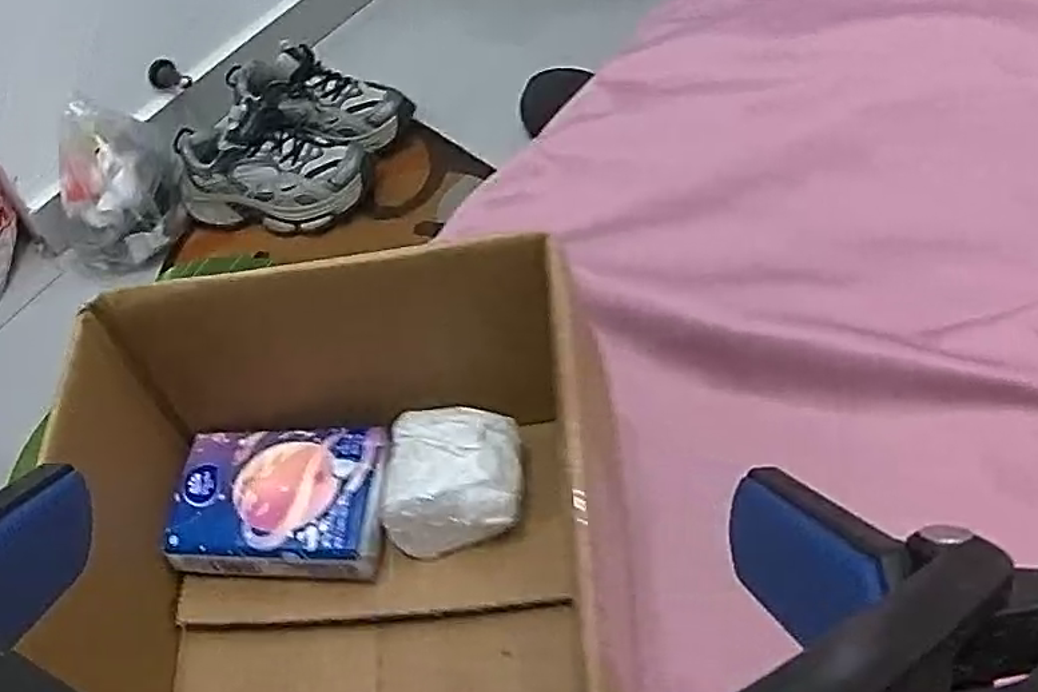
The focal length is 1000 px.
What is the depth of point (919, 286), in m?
0.33
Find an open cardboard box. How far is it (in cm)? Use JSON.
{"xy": [581, 409], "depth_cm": 24.4}
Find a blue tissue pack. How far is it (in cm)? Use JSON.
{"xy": [281, 502], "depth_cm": 32.0}
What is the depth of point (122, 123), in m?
1.19
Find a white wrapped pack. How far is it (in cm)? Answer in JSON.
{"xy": [457, 482], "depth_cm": 30.3}
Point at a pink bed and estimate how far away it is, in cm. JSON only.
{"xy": [982, 155], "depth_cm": 36.3}
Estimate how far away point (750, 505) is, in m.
0.12
